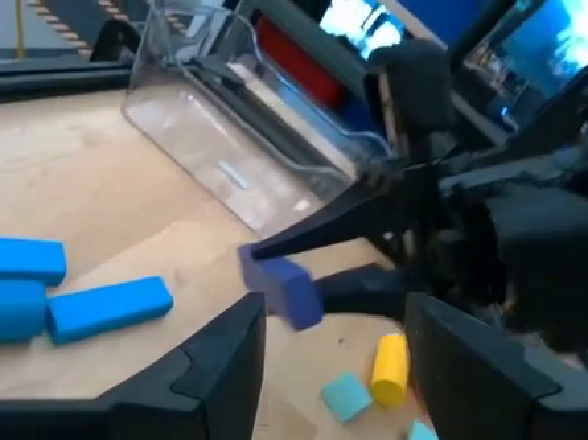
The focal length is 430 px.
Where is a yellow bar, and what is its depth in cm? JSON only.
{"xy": [390, 370], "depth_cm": 35.2}
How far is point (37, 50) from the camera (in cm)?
188.6
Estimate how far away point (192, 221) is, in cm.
37.6
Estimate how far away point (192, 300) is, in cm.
31.6
